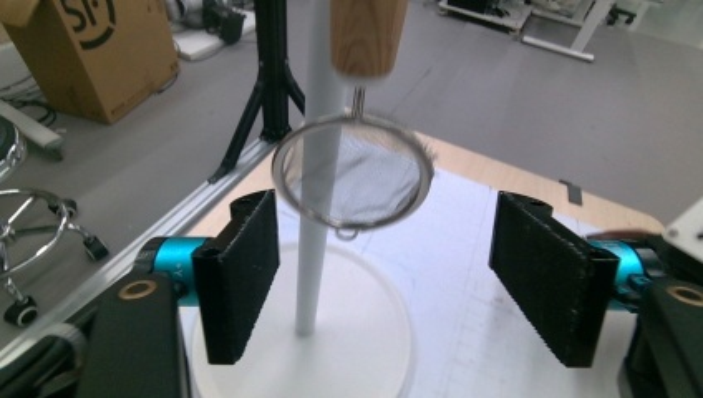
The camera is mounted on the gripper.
Give the depth of the pole at (315,274) relative to the camera. Roughly is fine. Say it as you would aloud.
Answer: twenty-eight centimetres
The point at (12,141) and the point at (126,241): which one is nearer to the camera?
Answer: the point at (12,141)
Hey, which is nearer the camera, the point at (604,92) or the point at (521,27)?
Answer: the point at (604,92)
Estimate, in the real 3D scene, the distance from the point at (153,189) to the pole at (315,274). Roughly is fine. Say it as you would aloud.
Answer: one hundred twenty-one centimetres
Say which is more distant from the camera: the point at (153,189) or the point at (528,48).
Answer: the point at (528,48)
Does the point at (113,257) fall at a range of less than 70 centimetres from the camera?
Answer: no
